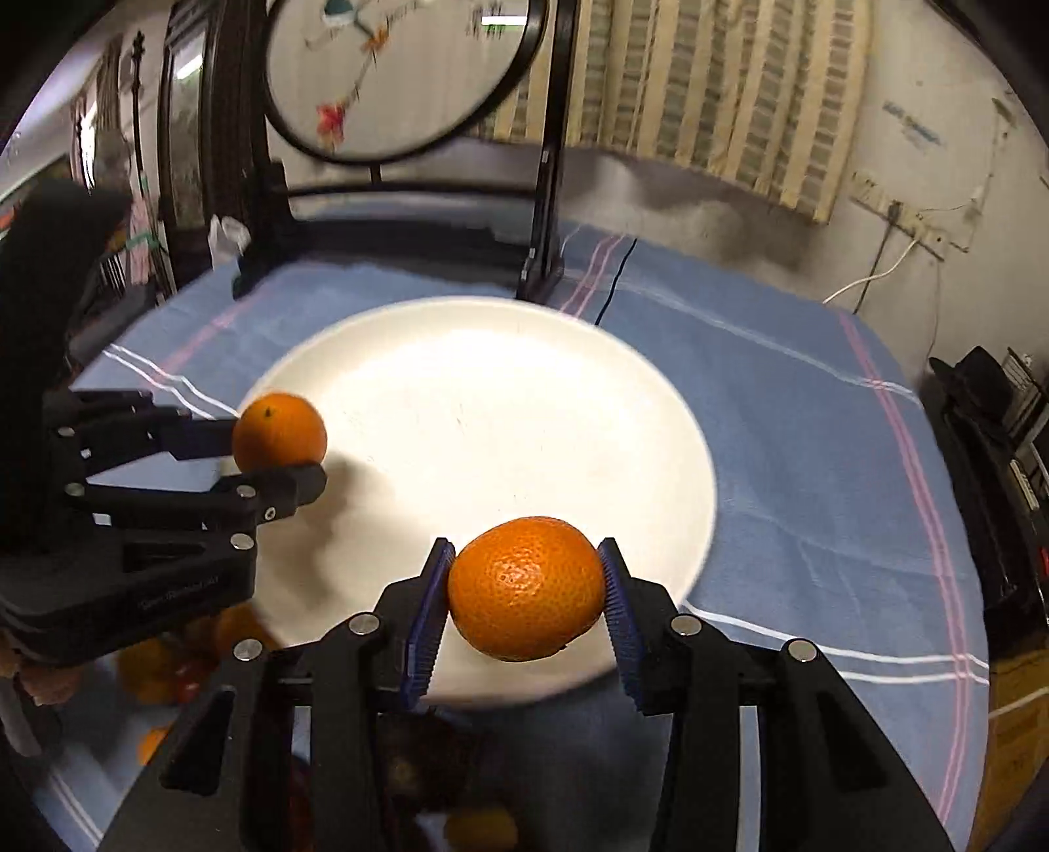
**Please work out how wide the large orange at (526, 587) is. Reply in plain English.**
It measures about 0.041 m.

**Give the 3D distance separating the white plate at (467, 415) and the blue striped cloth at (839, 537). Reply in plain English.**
About 0.249 m apart.

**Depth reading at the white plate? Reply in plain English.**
Close to 0.237 m.

